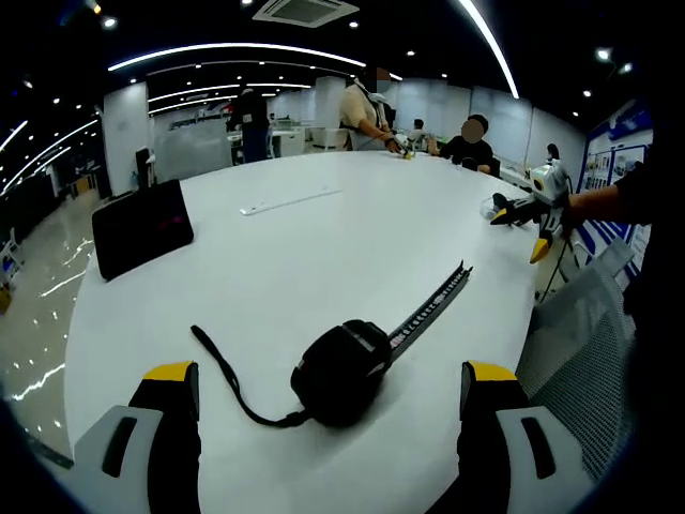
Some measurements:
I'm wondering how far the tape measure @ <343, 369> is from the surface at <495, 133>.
Roughly 6028 mm
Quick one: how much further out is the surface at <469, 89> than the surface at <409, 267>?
Roughly 3283 mm
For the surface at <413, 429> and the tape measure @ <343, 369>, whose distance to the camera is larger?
The surface at <413, 429>
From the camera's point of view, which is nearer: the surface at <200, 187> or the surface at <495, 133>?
The surface at <200, 187>
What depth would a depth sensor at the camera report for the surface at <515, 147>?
Roughly 3454 mm
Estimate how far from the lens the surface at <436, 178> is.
Roughly 995 mm
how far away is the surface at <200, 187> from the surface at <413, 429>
Roughly 924 mm
